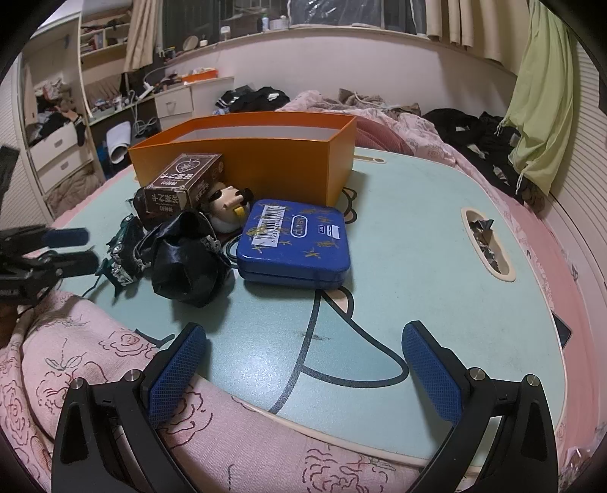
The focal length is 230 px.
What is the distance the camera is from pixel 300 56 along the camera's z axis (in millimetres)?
990

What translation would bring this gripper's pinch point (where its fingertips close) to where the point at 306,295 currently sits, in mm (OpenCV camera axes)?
(1, -14, 5)

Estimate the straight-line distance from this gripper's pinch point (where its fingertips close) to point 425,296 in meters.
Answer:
0.076

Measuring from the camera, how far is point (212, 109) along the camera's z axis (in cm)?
118.0

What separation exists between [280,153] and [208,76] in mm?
1593

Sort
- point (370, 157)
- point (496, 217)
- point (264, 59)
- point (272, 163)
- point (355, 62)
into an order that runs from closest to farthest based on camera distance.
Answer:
point (272, 163)
point (496, 217)
point (370, 157)
point (355, 62)
point (264, 59)

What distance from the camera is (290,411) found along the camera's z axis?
0.287 feet

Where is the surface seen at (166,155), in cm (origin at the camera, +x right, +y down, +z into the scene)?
(-12.8, -9.5, 17.6)

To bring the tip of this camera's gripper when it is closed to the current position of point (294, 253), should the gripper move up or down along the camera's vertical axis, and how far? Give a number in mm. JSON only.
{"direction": "up", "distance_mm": 38}

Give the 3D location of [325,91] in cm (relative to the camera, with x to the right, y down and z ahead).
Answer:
(12.9, -95.4, 110.1)

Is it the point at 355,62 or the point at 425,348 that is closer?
the point at 425,348

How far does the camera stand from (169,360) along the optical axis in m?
0.072

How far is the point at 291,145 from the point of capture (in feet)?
0.466

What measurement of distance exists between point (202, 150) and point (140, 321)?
13.6 centimetres

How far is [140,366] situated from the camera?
0.270ft

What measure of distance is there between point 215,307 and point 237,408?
0.063 m

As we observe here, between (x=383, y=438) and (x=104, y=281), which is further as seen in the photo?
(x=104, y=281)

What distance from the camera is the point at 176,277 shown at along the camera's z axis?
10.1 cm

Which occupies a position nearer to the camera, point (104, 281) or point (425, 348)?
point (425, 348)

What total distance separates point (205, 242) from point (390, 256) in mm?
121

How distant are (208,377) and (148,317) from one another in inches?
2.37

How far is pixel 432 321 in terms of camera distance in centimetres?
11.8

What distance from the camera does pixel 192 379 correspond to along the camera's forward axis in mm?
90

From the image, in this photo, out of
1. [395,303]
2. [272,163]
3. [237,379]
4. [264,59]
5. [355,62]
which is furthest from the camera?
[264,59]

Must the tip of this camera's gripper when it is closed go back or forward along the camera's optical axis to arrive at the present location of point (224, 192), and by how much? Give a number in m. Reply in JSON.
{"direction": "forward", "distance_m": 0.031}

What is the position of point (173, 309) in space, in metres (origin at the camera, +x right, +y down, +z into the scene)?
(-0.081, 0.033, 0.126)

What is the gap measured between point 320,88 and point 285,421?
4.803 feet
